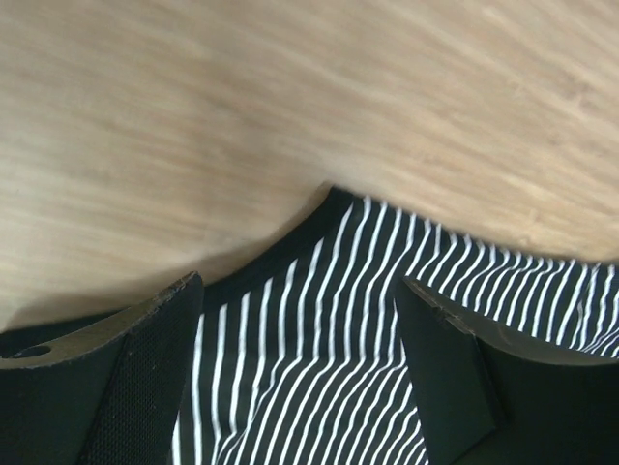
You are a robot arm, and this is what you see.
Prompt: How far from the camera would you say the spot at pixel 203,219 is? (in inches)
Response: 6.5

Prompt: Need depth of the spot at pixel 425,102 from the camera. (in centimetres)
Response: 17.3

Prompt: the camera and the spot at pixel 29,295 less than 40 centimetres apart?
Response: yep

